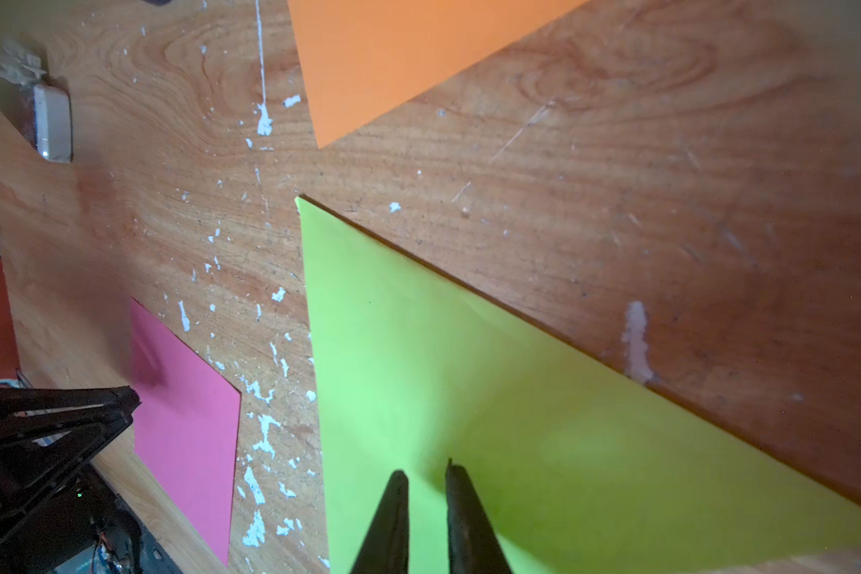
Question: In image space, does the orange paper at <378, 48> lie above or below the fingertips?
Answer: above

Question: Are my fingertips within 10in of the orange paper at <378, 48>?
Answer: yes

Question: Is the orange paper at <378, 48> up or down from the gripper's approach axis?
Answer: up

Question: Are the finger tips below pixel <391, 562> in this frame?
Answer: no

